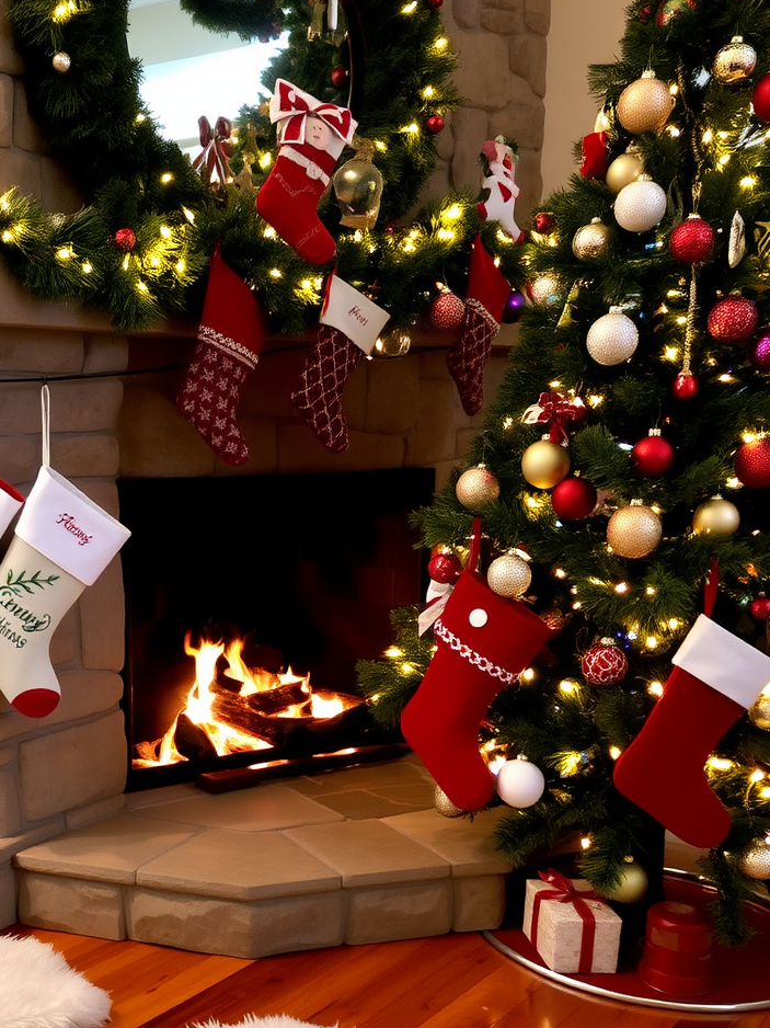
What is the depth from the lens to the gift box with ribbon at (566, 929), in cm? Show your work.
Edges: (559, 872), (559, 973)
Actual size across the view ≈ 18.8 cm
Size in the image = 973 − 872 = 101 px
Focal length ≈ 1200 px
Distance = focal length × actual size / size in the image = 1200 × 18.8 / 101 = 223.4 cm
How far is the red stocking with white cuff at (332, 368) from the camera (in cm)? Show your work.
Edges: (365, 296), (319, 440)
Actual size across the view ≈ 31.3 cm
Size in the image = √((365 − 319)² + (440 − 296)²) = 151 px
Distance = focal length × actual size / size in the image = 1200 × 31.3 / 151 = 248.7 cm
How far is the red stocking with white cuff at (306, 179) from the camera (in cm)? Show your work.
Edges: (277, 80), (323, 263)
Actual size across the view ≈ 37.0 cm
Size in the image = √((323 − 277)² + (263 − 80)²) = 189 px
Distance = focal length × actual size / size in the image = 1200 × 37.0 / 189 = 234.9 cm
